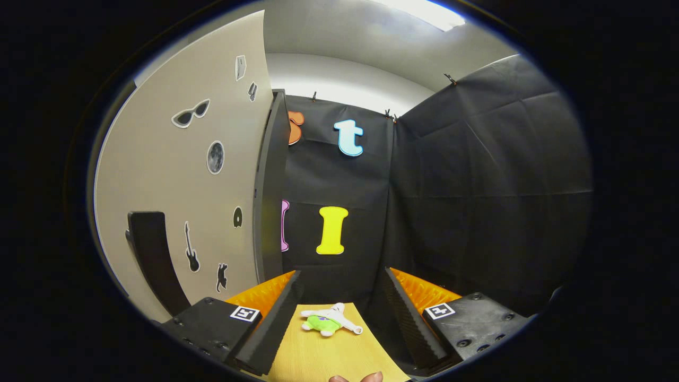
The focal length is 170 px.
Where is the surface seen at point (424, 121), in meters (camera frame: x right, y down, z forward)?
(0.447, -0.443, 0.749)

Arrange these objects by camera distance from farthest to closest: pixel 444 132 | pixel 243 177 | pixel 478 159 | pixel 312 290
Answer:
1. pixel 312 290
2. pixel 444 132
3. pixel 478 159
4. pixel 243 177

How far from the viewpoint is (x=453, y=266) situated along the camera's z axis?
0.51m

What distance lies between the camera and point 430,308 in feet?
0.20

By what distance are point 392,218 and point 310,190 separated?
1.743 ft

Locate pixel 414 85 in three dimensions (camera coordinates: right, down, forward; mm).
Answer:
(744, -1267, 1262)

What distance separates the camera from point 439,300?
0.235 feet

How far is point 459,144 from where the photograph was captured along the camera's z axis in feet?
1.77

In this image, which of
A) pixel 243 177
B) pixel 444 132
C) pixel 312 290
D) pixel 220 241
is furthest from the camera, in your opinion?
pixel 312 290

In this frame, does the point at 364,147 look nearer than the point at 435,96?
No

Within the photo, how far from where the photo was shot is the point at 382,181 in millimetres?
1059

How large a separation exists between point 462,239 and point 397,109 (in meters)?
1.16

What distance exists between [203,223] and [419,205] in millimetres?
853

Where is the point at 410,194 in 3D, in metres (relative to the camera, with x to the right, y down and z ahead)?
(0.380, -0.001, 0.874)

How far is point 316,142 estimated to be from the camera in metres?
0.91

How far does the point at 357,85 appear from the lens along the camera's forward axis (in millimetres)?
1047

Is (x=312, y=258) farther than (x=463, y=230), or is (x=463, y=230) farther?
(x=312, y=258)

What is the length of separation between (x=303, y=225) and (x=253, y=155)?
651mm

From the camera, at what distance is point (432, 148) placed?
707mm

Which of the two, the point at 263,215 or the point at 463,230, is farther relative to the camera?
the point at 463,230

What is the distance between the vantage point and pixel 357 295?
102.0cm

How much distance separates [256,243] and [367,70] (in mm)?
1618

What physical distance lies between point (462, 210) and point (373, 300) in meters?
0.99
